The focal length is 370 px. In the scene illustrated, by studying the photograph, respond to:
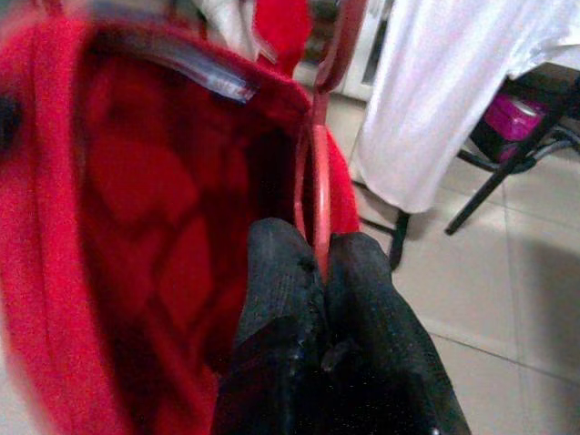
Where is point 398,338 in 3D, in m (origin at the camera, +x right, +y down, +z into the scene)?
(0.018, 0.020, 0.061)

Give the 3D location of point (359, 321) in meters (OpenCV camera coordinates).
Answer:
(0.012, 0.019, 0.065)

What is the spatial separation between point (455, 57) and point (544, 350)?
0.740m

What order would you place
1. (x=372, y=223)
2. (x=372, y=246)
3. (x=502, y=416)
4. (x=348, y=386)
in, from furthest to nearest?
(x=372, y=223) > (x=502, y=416) > (x=372, y=246) > (x=348, y=386)

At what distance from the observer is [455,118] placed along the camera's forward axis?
2.421ft

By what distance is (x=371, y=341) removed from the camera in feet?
0.200

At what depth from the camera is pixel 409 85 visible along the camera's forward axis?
825mm

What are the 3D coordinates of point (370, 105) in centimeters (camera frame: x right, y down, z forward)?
(19.8, -28.0, 90.6)

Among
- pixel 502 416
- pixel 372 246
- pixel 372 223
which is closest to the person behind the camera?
pixel 372 246

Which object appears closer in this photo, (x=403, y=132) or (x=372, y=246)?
(x=372, y=246)

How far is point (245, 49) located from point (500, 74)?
0.487m

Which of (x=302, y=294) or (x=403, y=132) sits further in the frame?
(x=403, y=132)

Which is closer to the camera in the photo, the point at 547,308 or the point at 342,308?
the point at 342,308

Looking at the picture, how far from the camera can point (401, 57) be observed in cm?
81.3

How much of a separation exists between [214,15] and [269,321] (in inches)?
30.39

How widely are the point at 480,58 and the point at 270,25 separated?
38.8 cm

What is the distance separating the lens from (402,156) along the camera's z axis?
2.952 feet

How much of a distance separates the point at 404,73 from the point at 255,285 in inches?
34.12

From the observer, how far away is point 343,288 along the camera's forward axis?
0.239 feet

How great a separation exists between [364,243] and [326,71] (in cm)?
3.9

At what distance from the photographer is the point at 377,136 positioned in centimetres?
94.5

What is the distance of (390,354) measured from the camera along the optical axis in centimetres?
5.9

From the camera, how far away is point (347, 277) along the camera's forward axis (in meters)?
0.074
